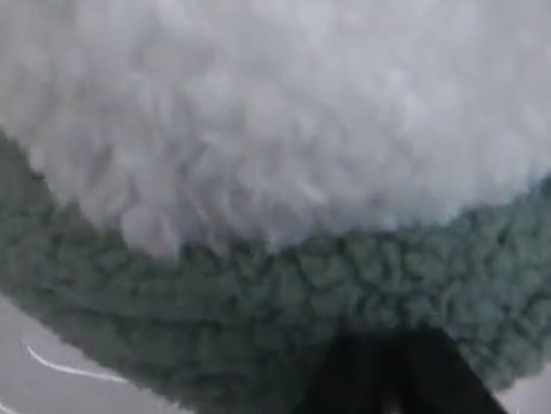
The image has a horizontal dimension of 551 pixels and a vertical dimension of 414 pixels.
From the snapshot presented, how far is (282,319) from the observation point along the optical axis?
115 mm

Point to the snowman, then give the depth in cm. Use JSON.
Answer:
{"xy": [326, 12], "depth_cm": 9.8}

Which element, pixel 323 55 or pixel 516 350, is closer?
pixel 323 55

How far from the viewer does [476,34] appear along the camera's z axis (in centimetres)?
10.2

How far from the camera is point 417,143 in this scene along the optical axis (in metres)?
0.102

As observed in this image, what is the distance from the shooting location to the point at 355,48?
9.8cm

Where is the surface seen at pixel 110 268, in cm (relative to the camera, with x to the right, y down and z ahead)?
(-2.2, 0.8, 11.4)

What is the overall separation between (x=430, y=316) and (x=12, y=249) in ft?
0.188

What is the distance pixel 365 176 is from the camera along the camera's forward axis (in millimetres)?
104

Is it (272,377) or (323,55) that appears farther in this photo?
(272,377)

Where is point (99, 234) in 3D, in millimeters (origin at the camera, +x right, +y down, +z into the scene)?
(-23, 4, 113)

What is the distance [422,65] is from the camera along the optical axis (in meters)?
0.100

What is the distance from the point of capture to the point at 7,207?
0.118m

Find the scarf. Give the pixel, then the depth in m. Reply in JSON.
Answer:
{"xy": [396, 281], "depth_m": 0.112}

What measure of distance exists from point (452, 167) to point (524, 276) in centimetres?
2.2

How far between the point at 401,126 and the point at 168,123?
0.092ft

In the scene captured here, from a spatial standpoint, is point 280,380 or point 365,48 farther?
point 280,380

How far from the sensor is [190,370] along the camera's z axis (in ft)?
0.393
